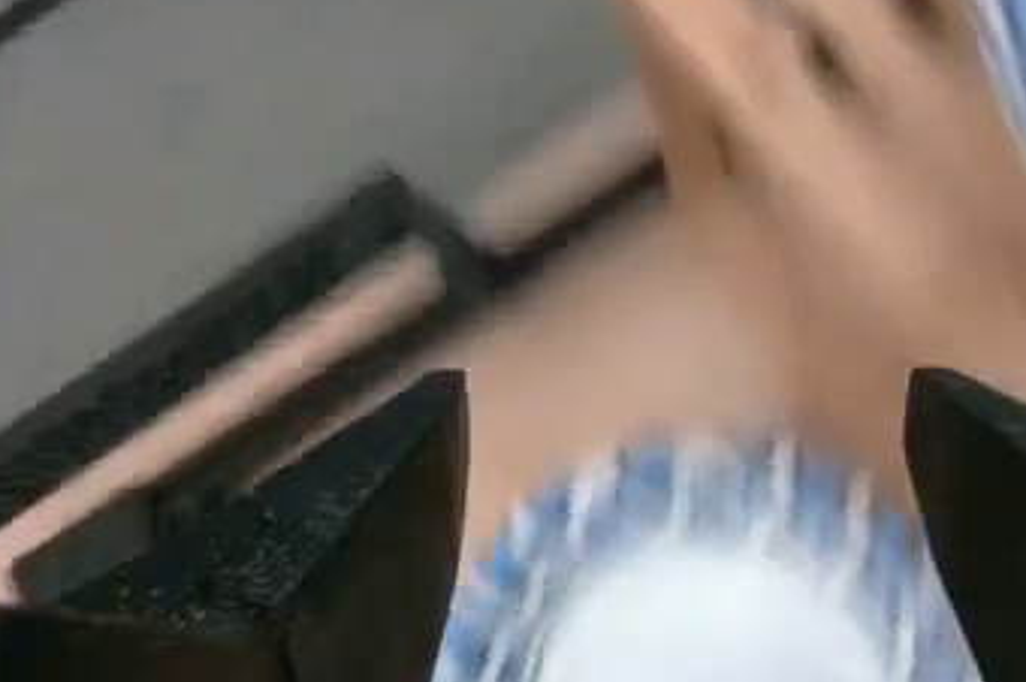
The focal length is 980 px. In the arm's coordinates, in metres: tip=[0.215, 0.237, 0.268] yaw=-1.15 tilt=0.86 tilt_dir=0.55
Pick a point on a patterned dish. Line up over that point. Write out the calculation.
Patterned dish: at (701, 632)
Going straight down, the gripper lands at: (744, 660)
Gap right in the image ≈ -0.015 m
Gap up in the image ≈ 0.009 m
Image right, in the arm's axes = (cos(yaw), sin(yaw)) = (cos(-1.15), sin(-1.15)) = (0.408, -0.913)
Image up, in the arm's axes = (-sin(yaw), cos(yaw)) = (0.913, 0.408)
Move = gap right * image right + gap up * image up = -0.015 * (0.408, -0.913) + 0.009 * (0.913, 0.408) = (0.002, 0.017) m
Goal = tip + move = (0.215, 0.237) + (0.002, 0.017) = (0.217, 0.254) m
Length of the move = sqrt(0.002^2 + 0.017^2) = 0.017 m
Already lined up (within 0.02 m)? 0.017 < 0.02, so yes
